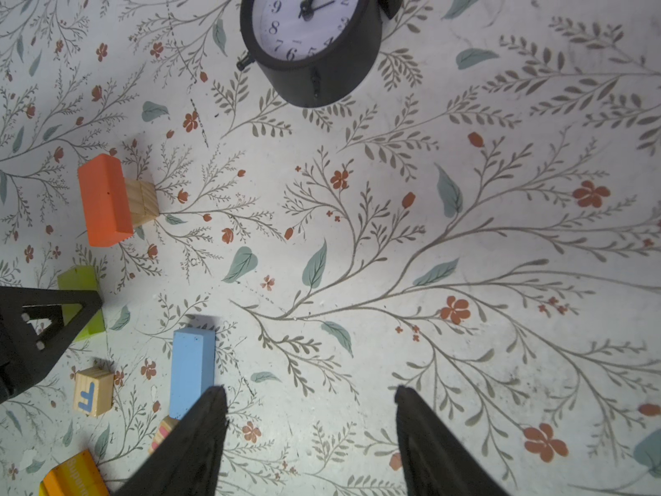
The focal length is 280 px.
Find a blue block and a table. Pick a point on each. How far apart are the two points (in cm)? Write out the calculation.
Blue block: at (193, 368), depth ≈ 20.8 cm
Table: at (477, 260), depth ≈ 16.6 cm
Difference in the image plane ≈ 20.1 cm
Depth difference = 20.8 − 16.6 = 4.2 cm
Distance = √(difference in the image plane² + depth difference²) = √(20.1² + 4.2²) = 20.5 cm
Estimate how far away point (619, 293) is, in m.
0.144
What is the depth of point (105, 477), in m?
0.250
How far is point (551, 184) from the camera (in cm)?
15.6
